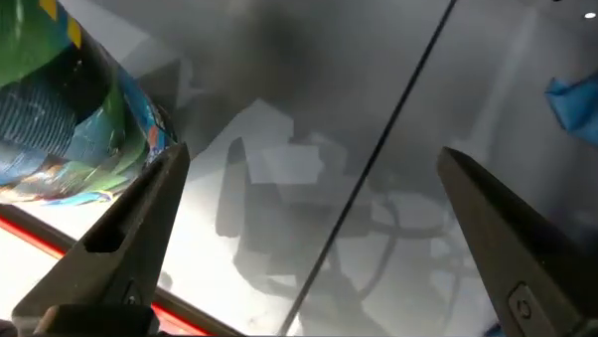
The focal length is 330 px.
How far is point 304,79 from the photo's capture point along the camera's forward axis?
22.0 centimetres

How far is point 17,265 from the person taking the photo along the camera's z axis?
178 millimetres

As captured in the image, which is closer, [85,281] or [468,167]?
[85,281]

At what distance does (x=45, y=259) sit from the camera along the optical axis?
7.09 inches

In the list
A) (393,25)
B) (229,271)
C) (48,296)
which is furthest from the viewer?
(393,25)

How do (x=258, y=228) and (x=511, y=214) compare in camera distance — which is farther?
(x=258, y=228)

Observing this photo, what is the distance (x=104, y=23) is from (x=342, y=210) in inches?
7.74

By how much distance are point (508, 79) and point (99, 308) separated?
0.28 m

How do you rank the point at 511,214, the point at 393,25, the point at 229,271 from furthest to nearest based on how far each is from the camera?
the point at 393,25, the point at 229,271, the point at 511,214

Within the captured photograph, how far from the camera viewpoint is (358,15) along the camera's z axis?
233 millimetres

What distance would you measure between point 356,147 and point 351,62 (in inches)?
2.42

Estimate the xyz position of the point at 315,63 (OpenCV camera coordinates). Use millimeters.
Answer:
(11, -73, 223)

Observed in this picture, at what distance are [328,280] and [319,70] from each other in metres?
0.14

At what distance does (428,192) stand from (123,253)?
0.19 meters

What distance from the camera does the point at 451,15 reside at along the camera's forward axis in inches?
9.46

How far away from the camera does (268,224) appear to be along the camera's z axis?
200mm

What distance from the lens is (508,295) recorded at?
8.5 centimetres

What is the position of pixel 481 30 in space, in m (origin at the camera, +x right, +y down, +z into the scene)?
(0.136, -0.103, 0.242)

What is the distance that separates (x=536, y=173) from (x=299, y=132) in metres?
0.17

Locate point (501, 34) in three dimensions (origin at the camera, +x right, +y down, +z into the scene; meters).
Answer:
(0.151, -0.101, 0.244)

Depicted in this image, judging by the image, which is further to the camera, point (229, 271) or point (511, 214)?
point (229, 271)

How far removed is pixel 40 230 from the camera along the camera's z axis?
0.18 m

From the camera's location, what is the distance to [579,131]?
0.22 metres
